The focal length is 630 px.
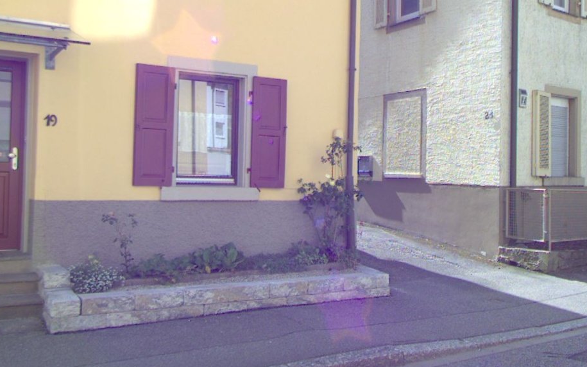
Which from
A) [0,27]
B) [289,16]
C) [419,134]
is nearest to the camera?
[0,27]

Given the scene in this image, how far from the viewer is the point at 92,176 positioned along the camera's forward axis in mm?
7119

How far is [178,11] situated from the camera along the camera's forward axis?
24.8 ft

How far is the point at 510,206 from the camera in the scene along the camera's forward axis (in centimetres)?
1050

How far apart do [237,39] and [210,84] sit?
82 cm

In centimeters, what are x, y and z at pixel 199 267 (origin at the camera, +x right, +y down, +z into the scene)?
(-109, 93, 732)

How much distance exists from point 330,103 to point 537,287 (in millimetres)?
3710

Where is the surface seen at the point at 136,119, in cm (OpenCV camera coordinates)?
(-183, -72, 734)

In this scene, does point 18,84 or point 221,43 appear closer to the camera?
point 18,84

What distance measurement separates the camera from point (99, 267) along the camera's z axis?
6.89m

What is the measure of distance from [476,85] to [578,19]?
305cm

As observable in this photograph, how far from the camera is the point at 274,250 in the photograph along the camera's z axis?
26.7ft

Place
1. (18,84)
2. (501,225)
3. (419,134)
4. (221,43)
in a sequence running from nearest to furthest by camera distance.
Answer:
(18,84), (221,43), (501,225), (419,134)

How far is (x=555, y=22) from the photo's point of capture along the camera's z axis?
11.6 meters

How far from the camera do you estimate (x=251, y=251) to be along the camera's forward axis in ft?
26.4

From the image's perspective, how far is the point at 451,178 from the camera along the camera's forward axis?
11364 mm

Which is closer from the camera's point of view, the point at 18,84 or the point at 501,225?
the point at 18,84

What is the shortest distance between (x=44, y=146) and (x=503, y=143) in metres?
7.31

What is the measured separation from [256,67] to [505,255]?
17.1 feet

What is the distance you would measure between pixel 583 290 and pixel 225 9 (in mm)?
5923

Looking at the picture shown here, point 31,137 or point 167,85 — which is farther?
point 167,85

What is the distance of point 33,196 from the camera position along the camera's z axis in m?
6.78

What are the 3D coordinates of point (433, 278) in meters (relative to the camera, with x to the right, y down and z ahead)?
(1.92, 1.25, 8.70)
